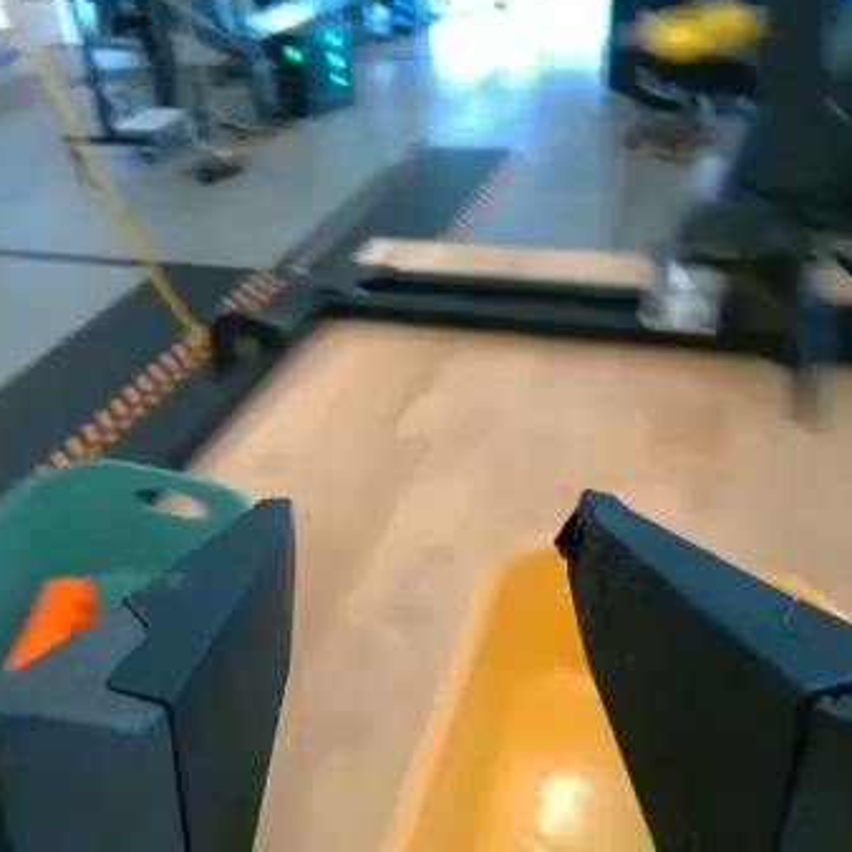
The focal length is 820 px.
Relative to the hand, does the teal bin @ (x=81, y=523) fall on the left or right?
left

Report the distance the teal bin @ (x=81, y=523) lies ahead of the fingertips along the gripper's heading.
12.7 inches

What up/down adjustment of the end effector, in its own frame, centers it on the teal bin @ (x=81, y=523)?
down 6.6 inches

